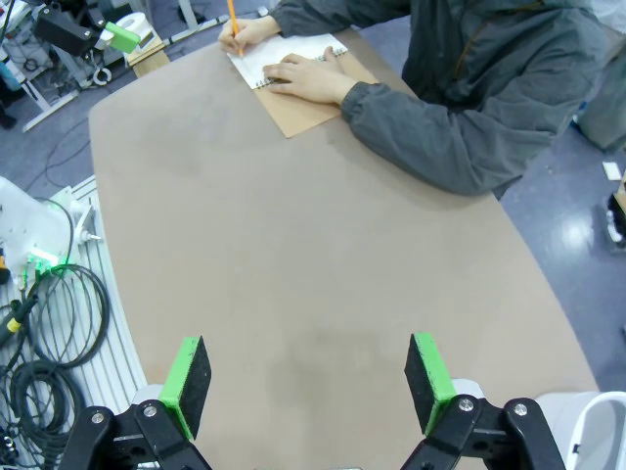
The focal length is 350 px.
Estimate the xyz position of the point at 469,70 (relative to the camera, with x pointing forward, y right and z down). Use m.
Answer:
(0.510, 0.262, -0.292)

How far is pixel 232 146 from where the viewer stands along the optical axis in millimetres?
570

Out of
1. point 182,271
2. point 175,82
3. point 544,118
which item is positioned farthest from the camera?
point 175,82

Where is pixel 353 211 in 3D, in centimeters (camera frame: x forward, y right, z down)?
(51.7, 5.8, -4.8)

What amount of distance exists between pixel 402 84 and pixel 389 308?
1.361 ft

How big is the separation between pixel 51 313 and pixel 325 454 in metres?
0.652

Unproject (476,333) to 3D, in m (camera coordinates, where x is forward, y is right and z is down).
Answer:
(0.446, 0.226, 0.124)

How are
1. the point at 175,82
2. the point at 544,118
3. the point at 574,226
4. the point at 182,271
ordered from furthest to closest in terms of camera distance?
the point at 574,226 > the point at 175,82 > the point at 182,271 > the point at 544,118

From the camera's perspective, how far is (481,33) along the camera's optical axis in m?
0.438

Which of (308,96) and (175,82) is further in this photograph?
(175,82)

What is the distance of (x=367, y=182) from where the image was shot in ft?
1.744

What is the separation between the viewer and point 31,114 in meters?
1.897

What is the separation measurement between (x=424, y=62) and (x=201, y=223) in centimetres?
53.7

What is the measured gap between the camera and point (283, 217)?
52.0 centimetres

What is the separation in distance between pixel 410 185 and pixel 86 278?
2.190 feet

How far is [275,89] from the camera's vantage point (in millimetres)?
596

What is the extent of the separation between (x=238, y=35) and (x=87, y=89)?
200.6cm

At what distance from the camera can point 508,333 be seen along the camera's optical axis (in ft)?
1.450

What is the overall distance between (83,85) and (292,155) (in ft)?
7.084

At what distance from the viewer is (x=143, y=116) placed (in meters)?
0.613

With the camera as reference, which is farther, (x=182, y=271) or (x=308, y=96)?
(x=308, y=96)

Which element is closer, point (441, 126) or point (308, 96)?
point (441, 126)

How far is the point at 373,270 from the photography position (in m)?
0.485
